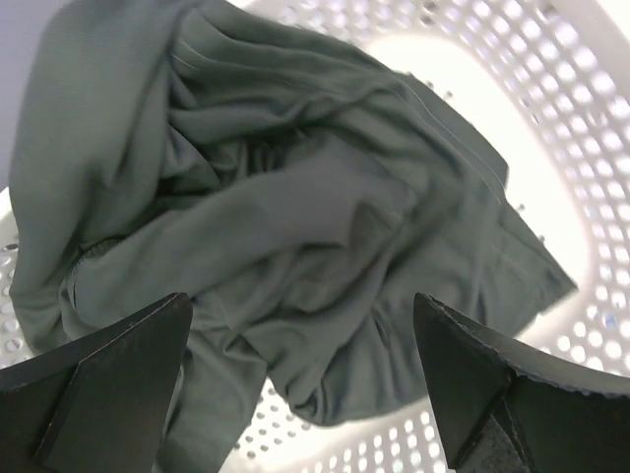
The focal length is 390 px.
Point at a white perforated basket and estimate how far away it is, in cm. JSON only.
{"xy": [551, 118], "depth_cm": 18.3}
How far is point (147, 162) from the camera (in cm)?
16.5
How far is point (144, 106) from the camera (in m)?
0.15
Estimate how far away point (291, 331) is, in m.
0.22
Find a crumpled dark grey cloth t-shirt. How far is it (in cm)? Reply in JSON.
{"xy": [295, 197], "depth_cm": 18.0}
